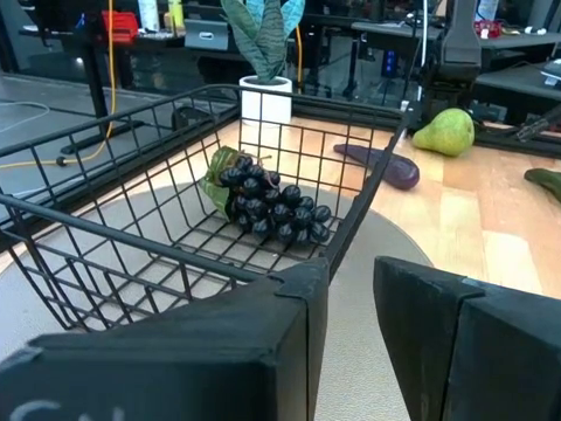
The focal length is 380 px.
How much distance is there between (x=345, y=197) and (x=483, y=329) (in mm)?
447

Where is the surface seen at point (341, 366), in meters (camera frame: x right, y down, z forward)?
(0.046, 0.117, 0.280)

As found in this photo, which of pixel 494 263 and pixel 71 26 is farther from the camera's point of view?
pixel 71 26

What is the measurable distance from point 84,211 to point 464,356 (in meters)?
0.45

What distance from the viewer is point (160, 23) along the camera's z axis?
2.59 m

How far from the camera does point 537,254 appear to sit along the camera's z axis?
40.4 centimetres

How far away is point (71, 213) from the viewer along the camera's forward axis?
0.44 meters

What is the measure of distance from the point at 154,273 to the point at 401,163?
0.36 meters

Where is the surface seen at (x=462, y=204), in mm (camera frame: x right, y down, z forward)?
(253, -9, 503)

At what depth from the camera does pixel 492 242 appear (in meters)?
0.42

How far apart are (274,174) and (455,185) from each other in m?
0.31

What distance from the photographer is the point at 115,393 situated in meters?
0.04

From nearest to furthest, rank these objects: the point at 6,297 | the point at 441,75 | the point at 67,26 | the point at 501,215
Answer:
1. the point at 6,297
2. the point at 501,215
3. the point at 441,75
4. the point at 67,26

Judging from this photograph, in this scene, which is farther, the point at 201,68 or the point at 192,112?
the point at 201,68

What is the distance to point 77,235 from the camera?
0.41m

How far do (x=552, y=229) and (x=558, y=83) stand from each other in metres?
0.47

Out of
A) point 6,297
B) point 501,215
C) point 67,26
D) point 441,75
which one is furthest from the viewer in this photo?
point 67,26

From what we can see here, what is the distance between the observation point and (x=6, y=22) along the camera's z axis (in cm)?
369.4

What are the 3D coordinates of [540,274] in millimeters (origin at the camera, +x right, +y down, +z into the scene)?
(277, 68, 376)

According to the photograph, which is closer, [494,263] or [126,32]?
[494,263]

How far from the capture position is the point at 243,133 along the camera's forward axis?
26.80 inches

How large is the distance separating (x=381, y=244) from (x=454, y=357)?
1.187ft

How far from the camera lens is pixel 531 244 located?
0.42 meters
